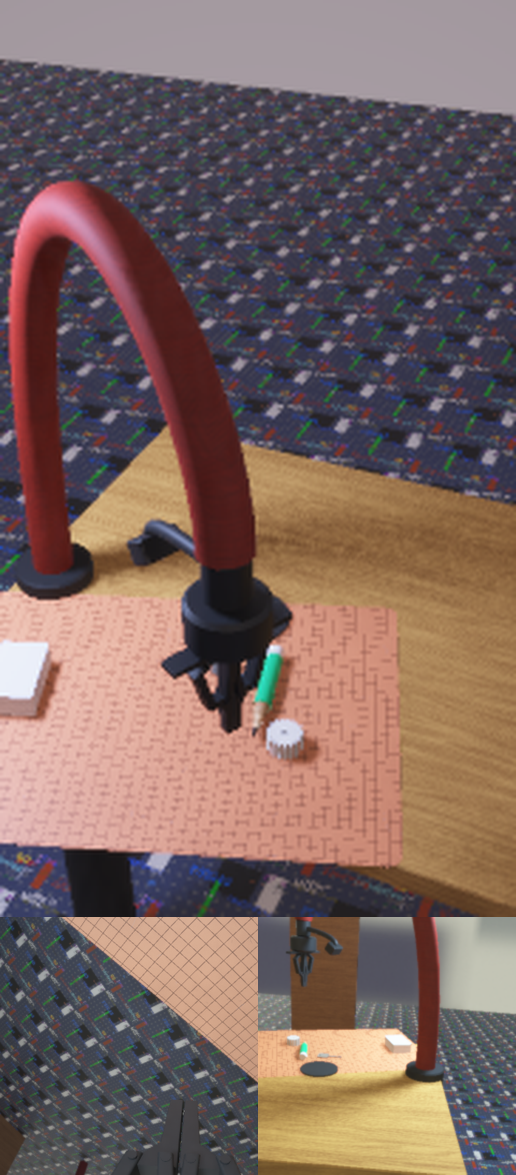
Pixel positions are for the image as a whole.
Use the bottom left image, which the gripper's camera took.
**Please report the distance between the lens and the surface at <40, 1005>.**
About 1.28m

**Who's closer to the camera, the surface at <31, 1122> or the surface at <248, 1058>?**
The surface at <248, 1058>

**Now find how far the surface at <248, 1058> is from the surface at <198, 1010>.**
About 0.08m

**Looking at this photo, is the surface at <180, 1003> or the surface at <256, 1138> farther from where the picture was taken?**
The surface at <256, 1138>

